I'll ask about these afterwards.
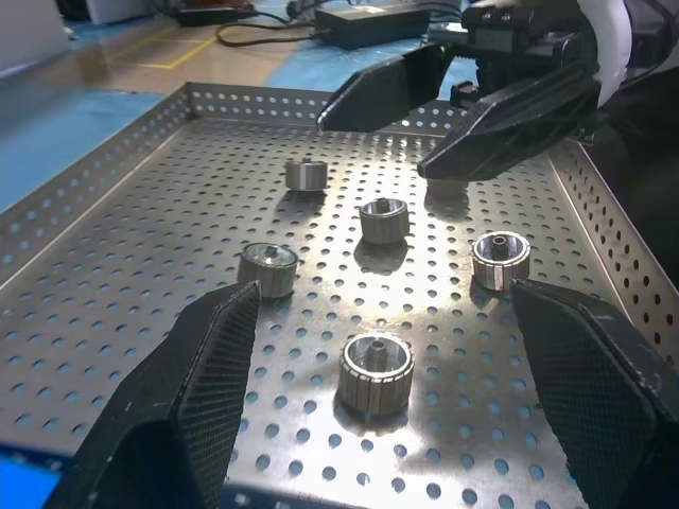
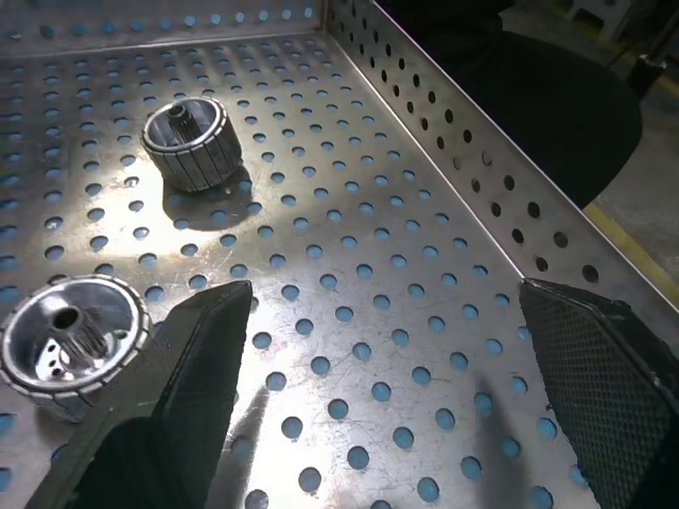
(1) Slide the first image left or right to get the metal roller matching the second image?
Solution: left
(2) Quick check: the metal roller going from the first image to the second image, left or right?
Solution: left
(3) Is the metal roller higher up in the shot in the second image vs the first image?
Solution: yes
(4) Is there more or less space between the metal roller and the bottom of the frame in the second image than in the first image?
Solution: more
